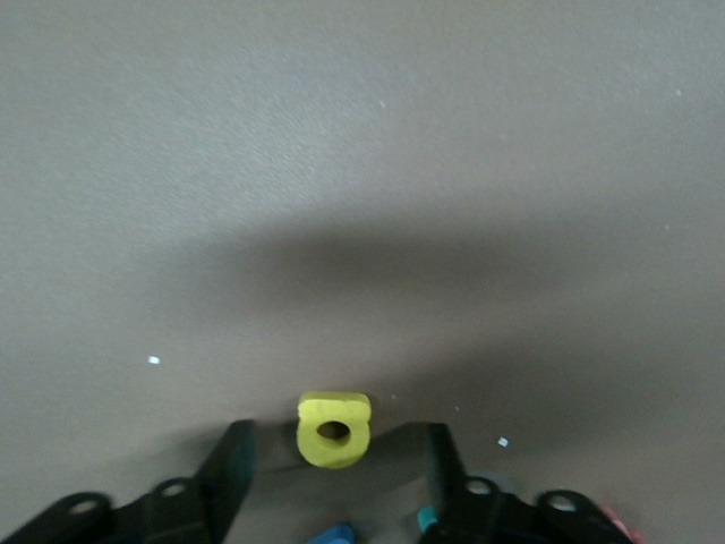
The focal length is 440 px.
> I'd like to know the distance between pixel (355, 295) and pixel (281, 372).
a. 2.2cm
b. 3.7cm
b. 3.7cm
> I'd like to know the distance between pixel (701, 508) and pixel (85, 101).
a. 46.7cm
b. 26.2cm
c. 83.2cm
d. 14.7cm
b. 26.2cm
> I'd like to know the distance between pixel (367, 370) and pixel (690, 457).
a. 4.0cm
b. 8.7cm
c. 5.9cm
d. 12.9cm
d. 12.9cm
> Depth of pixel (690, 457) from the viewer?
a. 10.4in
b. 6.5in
b. 6.5in
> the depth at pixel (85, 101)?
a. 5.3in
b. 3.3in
a. 5.3in
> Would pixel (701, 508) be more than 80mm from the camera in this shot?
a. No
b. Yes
b. Yes
